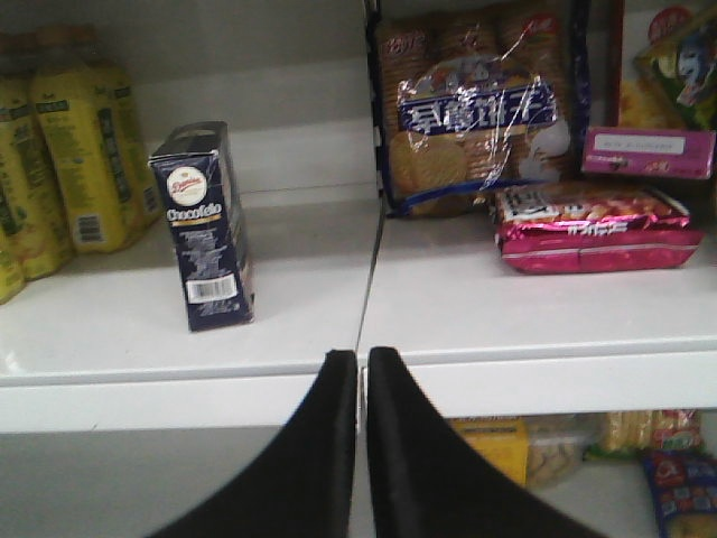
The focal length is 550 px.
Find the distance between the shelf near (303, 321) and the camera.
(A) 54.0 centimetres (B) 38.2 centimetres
(B) 38.2 centimetres
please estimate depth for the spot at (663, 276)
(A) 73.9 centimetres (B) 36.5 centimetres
(B) 36.5 centimetres
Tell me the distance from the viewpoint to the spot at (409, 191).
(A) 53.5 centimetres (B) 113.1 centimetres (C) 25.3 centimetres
(A) 53.5 centimetres
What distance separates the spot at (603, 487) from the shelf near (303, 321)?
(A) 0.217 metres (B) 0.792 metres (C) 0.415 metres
(C) 0.415 metres
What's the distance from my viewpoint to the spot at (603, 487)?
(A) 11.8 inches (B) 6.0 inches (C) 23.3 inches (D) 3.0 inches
(C) 23.3 inches
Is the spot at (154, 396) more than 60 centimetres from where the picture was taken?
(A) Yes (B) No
(B) No
